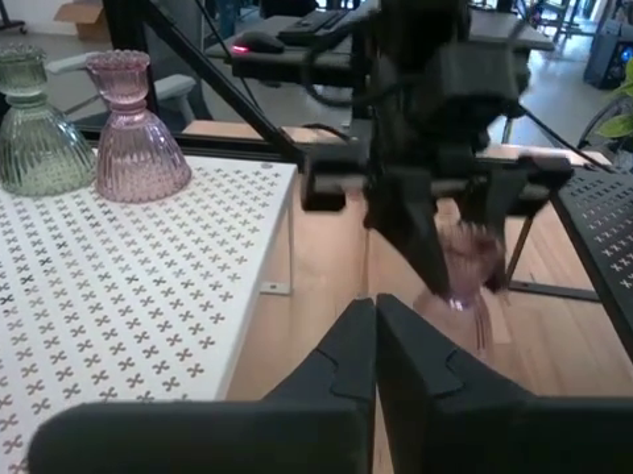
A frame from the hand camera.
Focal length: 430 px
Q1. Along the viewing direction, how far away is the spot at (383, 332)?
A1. 8.4 centimeters

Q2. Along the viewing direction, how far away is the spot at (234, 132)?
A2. 75.0 centimeters

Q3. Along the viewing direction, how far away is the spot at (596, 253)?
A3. 27.2 centimeters

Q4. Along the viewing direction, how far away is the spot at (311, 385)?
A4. 6.1 centimeters

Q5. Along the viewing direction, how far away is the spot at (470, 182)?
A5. 27.6 centimeters

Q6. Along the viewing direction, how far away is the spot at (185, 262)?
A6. 24.9 centimeters

